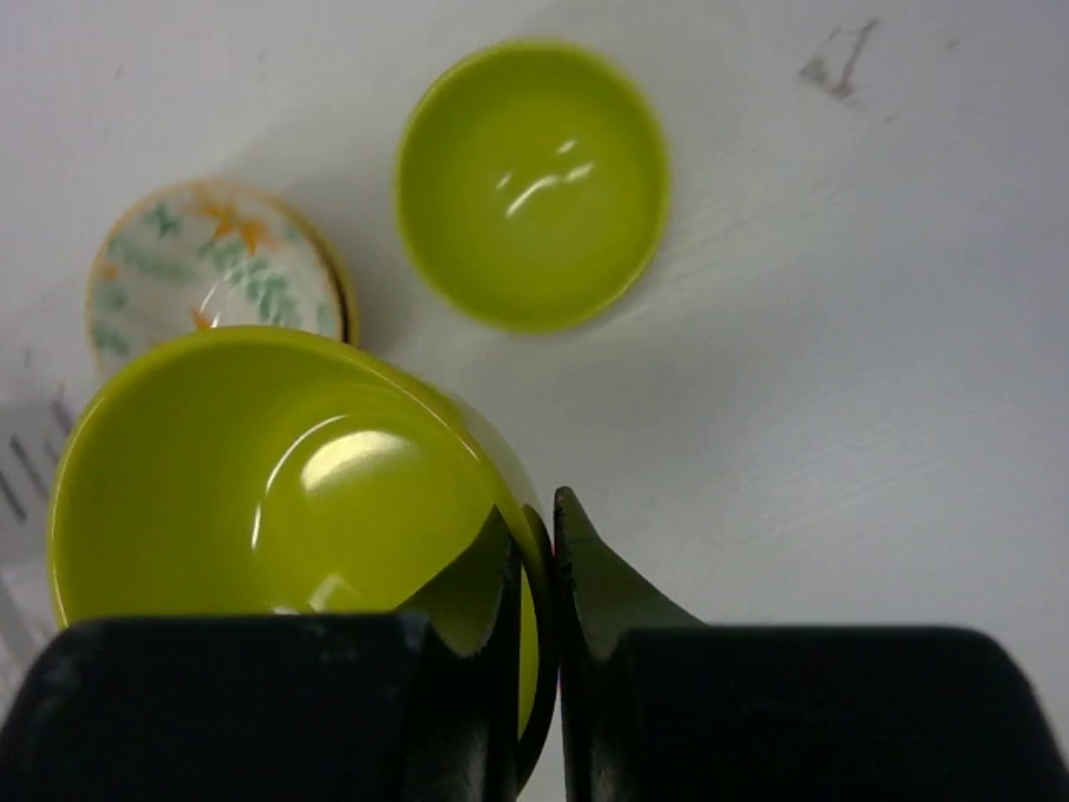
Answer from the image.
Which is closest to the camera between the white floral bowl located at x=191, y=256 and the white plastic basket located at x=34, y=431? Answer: white floral bowl
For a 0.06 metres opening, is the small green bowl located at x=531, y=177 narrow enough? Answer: No.
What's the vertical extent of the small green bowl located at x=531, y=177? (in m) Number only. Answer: 0.056
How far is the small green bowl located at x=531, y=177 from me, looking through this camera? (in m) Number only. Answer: 0.287
